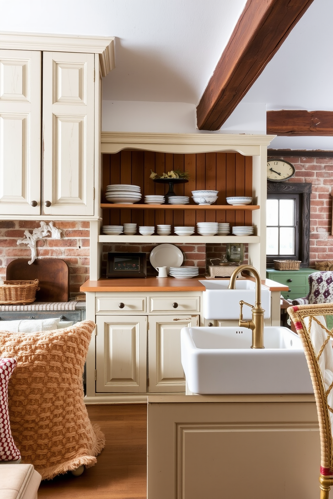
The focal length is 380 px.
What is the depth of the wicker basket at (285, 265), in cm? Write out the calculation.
Edge pixels: (273, 265), (300, 264)
True size ~ 34.0 cm
Size in the image = sqrt((300 - 273)**2 + (265 - 264)**2) = 27 px
Depth = focal length * true size / size in the image = 380 * 34.0 / 27 = 478.5 cm
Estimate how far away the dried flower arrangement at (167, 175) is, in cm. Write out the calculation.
Edge pixels: (150, 175), (189, 175)
True size ~ 33.1 cm
Size in the image = 189 - 150 = 39 px
Depth = focal length * true size / size in the image = 380 * 33.1 / 39 = 322.5 cm
